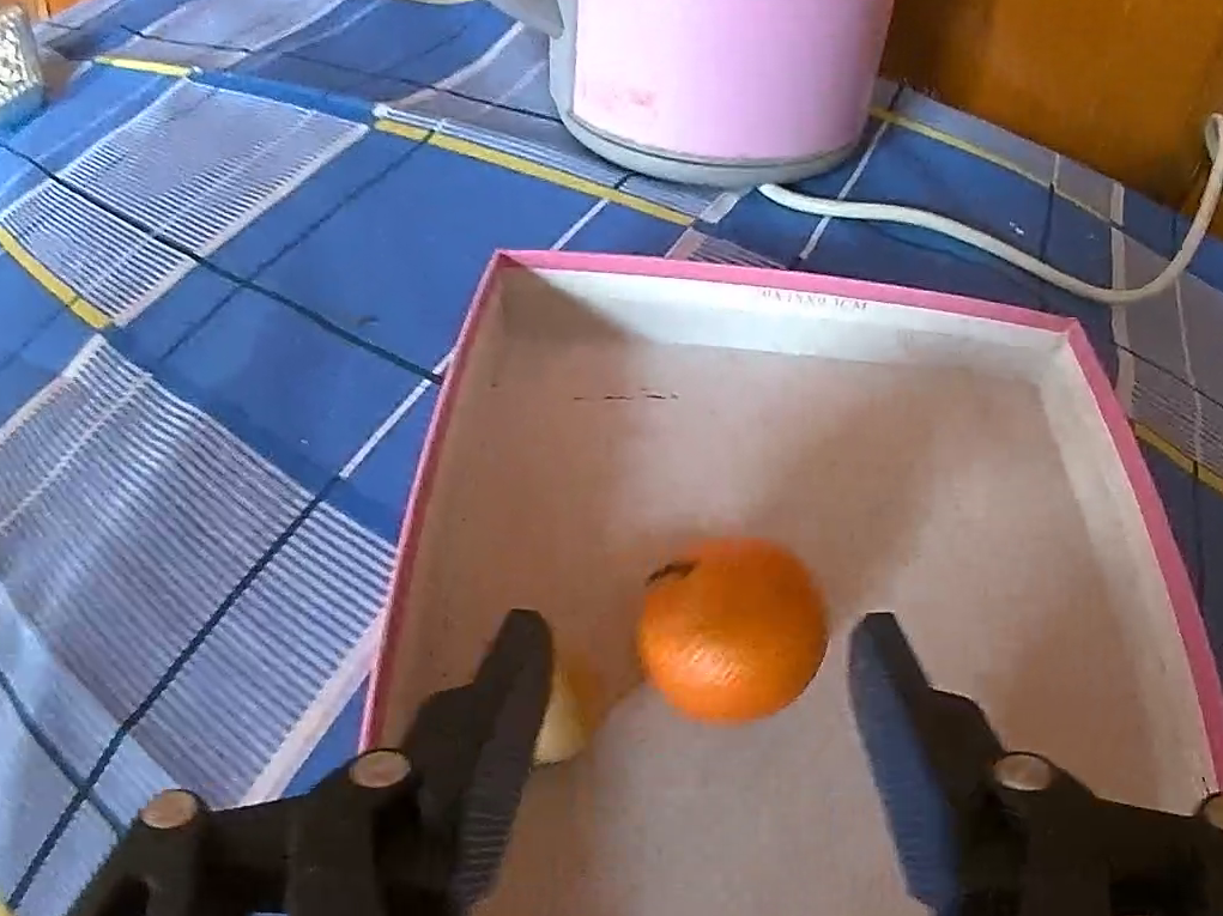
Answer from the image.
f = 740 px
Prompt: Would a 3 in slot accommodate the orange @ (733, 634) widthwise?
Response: Yep.

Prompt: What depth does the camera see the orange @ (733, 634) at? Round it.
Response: The camera is 5 in from the orange @ (733, 634).

